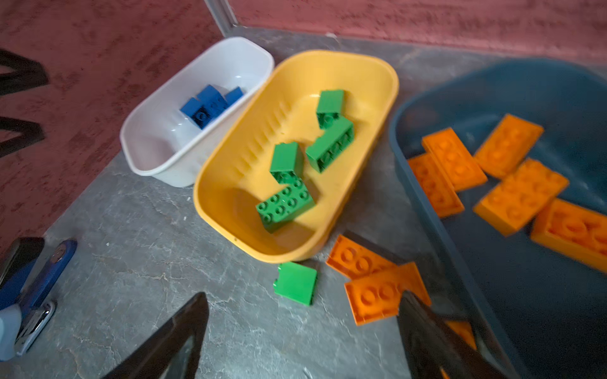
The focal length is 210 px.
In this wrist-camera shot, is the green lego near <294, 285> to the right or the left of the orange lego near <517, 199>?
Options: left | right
left
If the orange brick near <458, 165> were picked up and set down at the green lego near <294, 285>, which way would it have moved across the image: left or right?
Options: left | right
left
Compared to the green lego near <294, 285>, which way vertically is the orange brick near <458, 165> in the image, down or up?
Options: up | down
up
